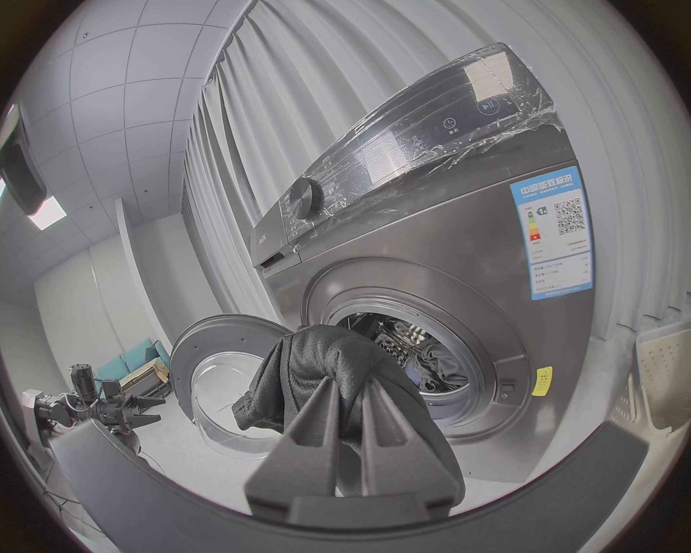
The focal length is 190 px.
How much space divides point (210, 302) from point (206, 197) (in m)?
2.60

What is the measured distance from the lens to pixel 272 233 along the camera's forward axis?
35.6cm

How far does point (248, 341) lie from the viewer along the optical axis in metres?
0.39

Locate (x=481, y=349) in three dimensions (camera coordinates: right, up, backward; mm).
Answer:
(175, -95, -198)

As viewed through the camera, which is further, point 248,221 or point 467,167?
point 248,221

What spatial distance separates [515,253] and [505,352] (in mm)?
127

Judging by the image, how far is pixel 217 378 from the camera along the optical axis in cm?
37.6

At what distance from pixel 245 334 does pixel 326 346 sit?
0.39 meters

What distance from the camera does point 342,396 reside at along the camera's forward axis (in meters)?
0.07

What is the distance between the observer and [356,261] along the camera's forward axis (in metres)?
0.27

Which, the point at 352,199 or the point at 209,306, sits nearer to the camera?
the point at 352,199

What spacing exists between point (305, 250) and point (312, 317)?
174 millimetres

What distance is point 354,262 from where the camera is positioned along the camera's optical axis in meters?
0.27

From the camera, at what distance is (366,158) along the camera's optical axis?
18.4cm

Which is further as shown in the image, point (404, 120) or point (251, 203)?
point (251, 203)

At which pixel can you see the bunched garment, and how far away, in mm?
(310, 367), 86 mm

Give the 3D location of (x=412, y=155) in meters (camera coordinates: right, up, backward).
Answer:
(0.062, 0.113, -0.152)

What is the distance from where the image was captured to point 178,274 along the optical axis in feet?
9.97
